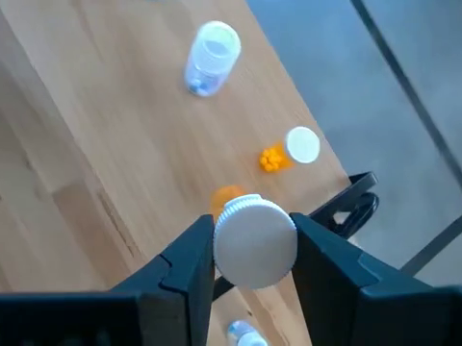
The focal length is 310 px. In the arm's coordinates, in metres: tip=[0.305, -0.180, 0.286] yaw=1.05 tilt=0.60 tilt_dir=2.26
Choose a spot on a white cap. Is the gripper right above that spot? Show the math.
White cap: at (254, 241)
Where the gripper would land: (255, 226)
Error right in the image: about -0.005 m
Error up in the image: about -0.005 m
Image right, in the arm's axes = (cos(yaw), sin(yaw)) = (cos(1.05), sin(1.05)) = (0.498, 0.867)
Image up, in the arm's axes = (-sin(yaw), cos(yaw)) = (-0.867, 0.498)
Move = error right * image right + error up * image up = -0.005 * (0.498, 0.867) + (-0.005) * (-0.867, 0.498) = (0.002, -0.007) m
New position = tip + move = (0.305, -0.180) + (0.002, -0.007) = (0.307, -0.187) m
Distance to move = sqrt(0.002^2 + (-0.007)^2) = 0.007 m
Lined up (within 0.02 m)? 0.007 < 0.02, so yes
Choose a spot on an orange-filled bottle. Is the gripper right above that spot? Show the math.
Orange-filled bottle: at (289, 150)
Where the gripper would land: (255, 226)
Error right in the image: about 0.056 m
Error up in the image: about 0.055 m
Image right, in the arm's axes = (cos(yaw), sin(yaw)) = (cos(1.05), sin(1.05)) = (0.498, 0.867)
Image up, in the arm's axes = (-sin(yaw), cos(yaw)) = (-0.867, 0.498)
Move = error right * image right + error up * image up = 0.056 * (0.498, 0.867) + 0.055 * (-0.867, 0.498) = (-0.020, 0.076) m
New position = tip + move = (0.305, -0.180) + (-0.020, 0.076) = (0.285, -0.104) m
Distance to move = sqrt((-0.020)^2 + 0.076^2) = 0.079 m
Lined up (within 0.02 m)? 0.079 >= 0.02, so no
